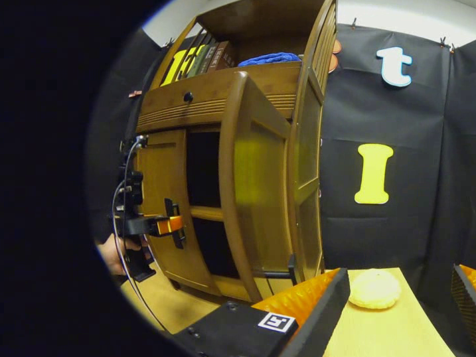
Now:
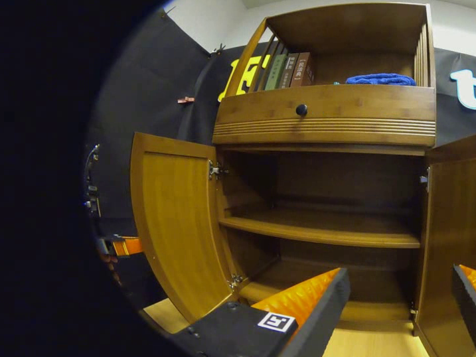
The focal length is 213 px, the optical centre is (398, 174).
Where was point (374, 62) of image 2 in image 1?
[292, 43]
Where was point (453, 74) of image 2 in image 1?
[379, 52]
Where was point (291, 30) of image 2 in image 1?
[218, 22]
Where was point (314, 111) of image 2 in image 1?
[198, 96]
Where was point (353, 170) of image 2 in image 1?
hidden
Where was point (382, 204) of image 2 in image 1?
hidden
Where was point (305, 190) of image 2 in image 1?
hidden
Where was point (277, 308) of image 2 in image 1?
on the gripper
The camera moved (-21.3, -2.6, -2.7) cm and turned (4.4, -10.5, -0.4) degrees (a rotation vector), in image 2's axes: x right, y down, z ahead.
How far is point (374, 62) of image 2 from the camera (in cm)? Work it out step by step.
In image 1: (292, 43)
Lens distortion: too large to triangulate
Depth ~ 82.8 cm
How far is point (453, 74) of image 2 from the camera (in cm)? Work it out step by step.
In image 1: (379, 52)
Lens distortion: too large to triangulate
Depth ~ 104.8 cm
